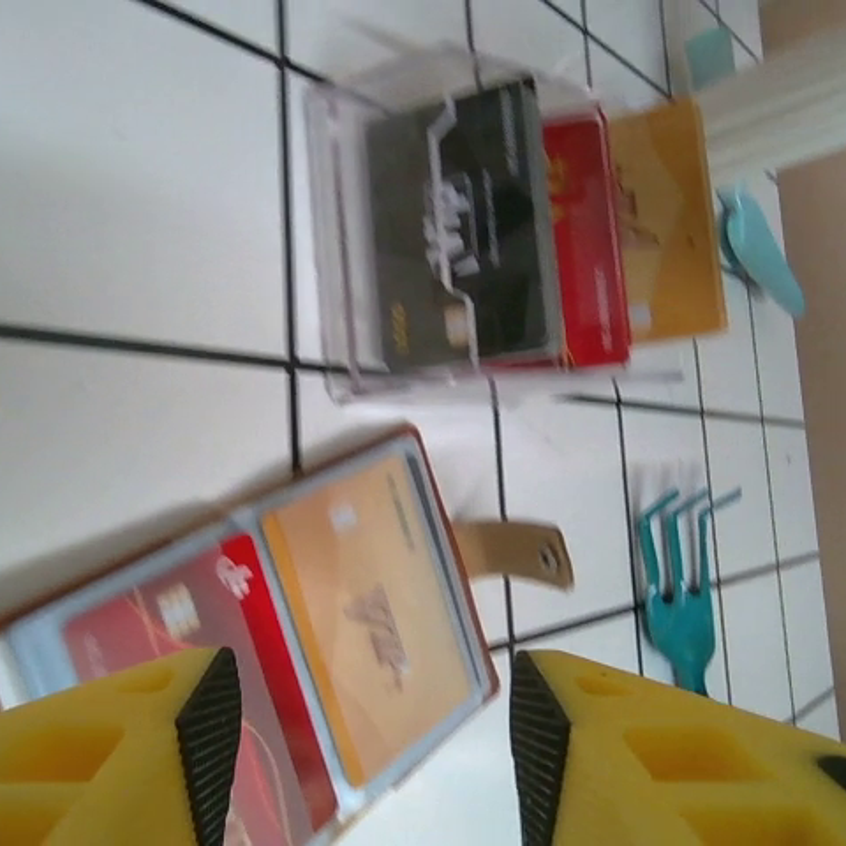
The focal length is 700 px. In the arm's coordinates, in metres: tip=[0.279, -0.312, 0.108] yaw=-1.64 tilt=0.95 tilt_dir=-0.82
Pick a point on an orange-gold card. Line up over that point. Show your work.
Orange-gold card: pixel (358, 545)
Going straight down, the gripper lands at: (112, 629)
Offset right in the picture ≈ 0.075 m
Offset up in the picture ≈ 0.019 m
Picture right, in the arm's axes = (cos(yaw), sin(yaw)) = (cos(-1.64), sin(-1.64)) = (-0.069, -0.998)
Picture up, in the arm's axes = (-sin(yaw), cos(yaw)) = (0.998, -0.069)
Move = offset right × picture right + offset up × picture up = 0.075 × (-0.069, -0.998) + 0.019 × (0.998, -0.069) = (0.014, -0.076) m
New position = tip + move = (0.279, -0.312) + (0.014, -0.076) = (0.293, -0.388) m
Length of the move = √(0.014² + (-0.076)²) = 0.077 m
Lined up already (within 0.02 m)? 0.077 ≥ 0.02, so no
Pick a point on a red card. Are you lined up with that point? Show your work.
Red card: pixel (210, 600)
Going straight down, the gripper lands at: (112, 629)
Offset right in the picture ≈ 0.025 m
Offset up in the picture ≈ 0.006 m
Picture right, in the arm's axes = (cos(yaw), sin(yaw)) = (cos(-1.64), sin(-1.64)) = (-0.069, -0.998)
Picture up, in the arm's axes = (-sin(yaw), cos(yaw)) = (0.998, -0.069)
Move = offset right × picture right + offset up × picture up = 0.025 × (-0.069, -0.998) + 0.006 × (0.998, -0.069) = (0.004, -0.025) m
New position = tip + move = (0.279, -0.312) + (0.004, -0.025) = (0.283, -0.337) m
Length of the move = √(0.004² + (-0.025)²) = 0.025 m
Lined up (within 0.02 m)? 0.025 ≥ 0.02, so no
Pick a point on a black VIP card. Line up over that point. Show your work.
Black VIP card: pixel (476, 224)
Going straight down, the gripper lands at: (112, 629)
Offset right in the picture ≈ 0.096 m
Offset up in the picture ≈ 0.117 m
Picture right, in the arm's axes = (cos(yaw), sin(yaw)) = (cos(-1.64), sin(-1.64)) = (-0.069, -0.998)
Picture up, in the arm's axes = (-sin(yaw), cos(yaw)) = (0.998, -0.069)
Move = offset right × picture right + offset up × picture up = 0.096 × (-0.069, -0.998) + 0.117 × (0.998, -0.069) = (0.110, -0.104) m
New position = tip + move = (0.279, -0.312) + (0.110, -0.104) = (0.389, -0.416) m
Length of the move = √(0.110² + (-0.104)²) = 0.151 m
Lined up already (within 0.02 m)? 0.151 ≥ 0.02, so no
